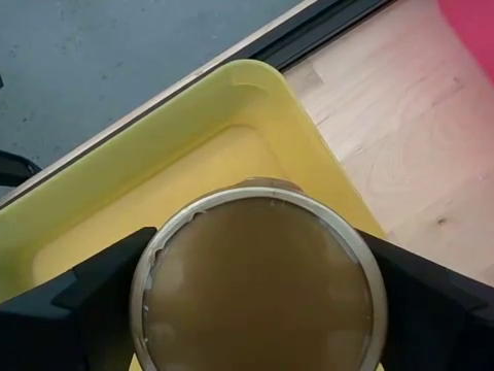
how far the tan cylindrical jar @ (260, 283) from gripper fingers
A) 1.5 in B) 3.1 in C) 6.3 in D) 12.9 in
A

